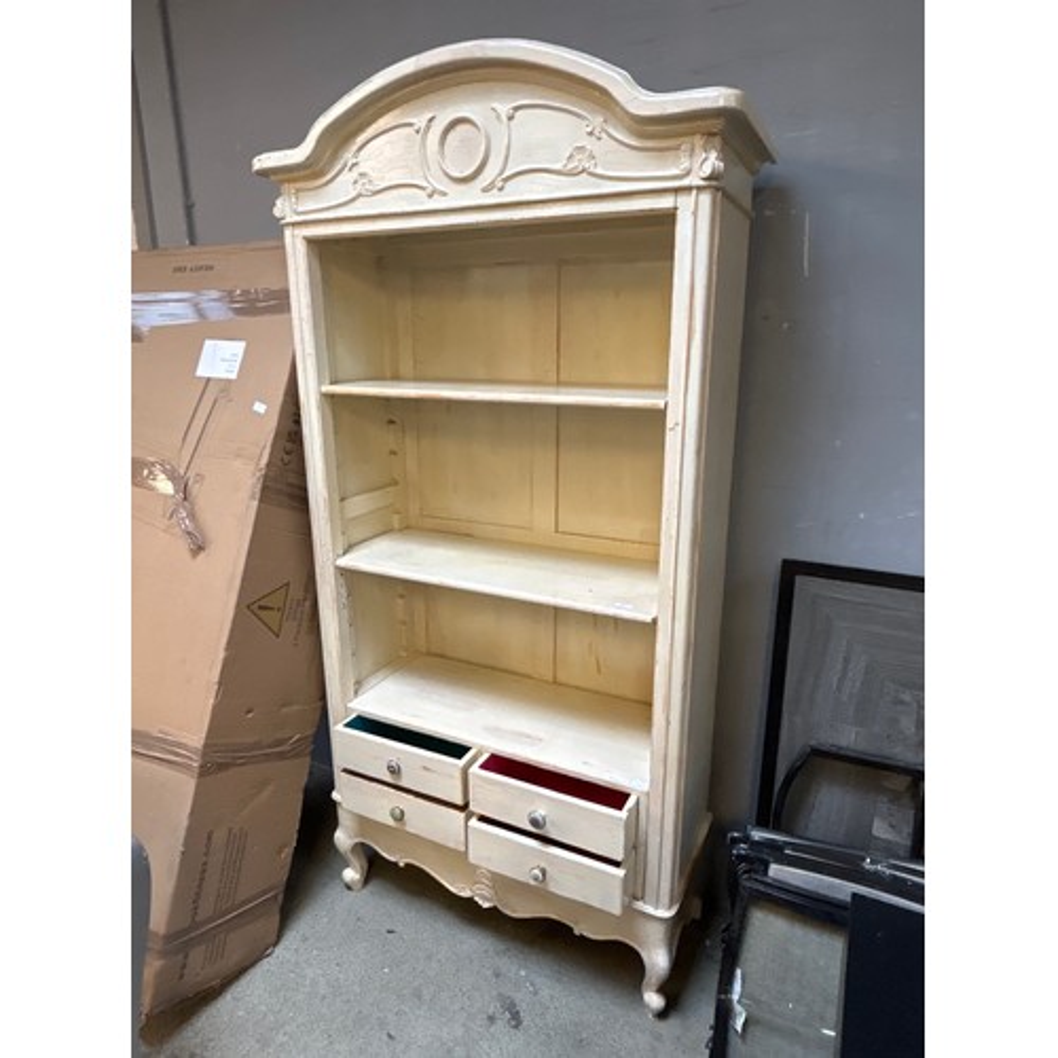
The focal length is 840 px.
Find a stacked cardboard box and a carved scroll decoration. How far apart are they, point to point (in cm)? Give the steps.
Stacked cardboard box: at (214, 606), depth ~ 212.0 cm
Carved scroll decoration: at (498, 155), depth ~ 170.1 cm
Difference in the image plane ~ 119.6 cm
Depth difference = 212.0 - 170.1 = 41.9 cm
Straight-line distance = sqrt(difference in the image plane**2 + depth difference**2) = sqrt(119.6**2 + 41.9**2) = 126.7 cm
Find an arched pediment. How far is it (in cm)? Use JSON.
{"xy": [504, 134], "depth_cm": 168.5}
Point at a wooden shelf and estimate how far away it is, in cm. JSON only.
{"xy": [504, 392], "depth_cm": 190.5}
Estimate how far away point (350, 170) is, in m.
1.849
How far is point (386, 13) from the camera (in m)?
2.161
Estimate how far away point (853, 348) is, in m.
1.894
